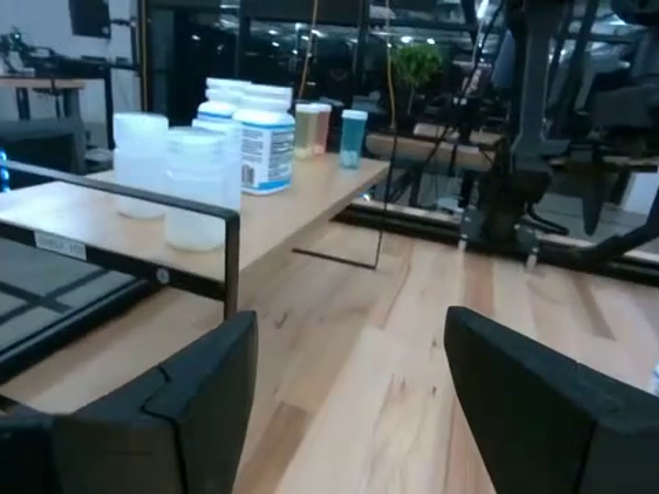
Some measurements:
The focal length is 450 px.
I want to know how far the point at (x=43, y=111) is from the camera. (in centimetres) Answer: 353.4 cm.
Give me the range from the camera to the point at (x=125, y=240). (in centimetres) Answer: 23.9 cm.
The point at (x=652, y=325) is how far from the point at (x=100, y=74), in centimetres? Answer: 394.6 cm.
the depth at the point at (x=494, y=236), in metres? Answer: 0.727 m.
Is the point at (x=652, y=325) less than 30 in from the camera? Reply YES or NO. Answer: YES.
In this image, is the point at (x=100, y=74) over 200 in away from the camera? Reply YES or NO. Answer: NO.
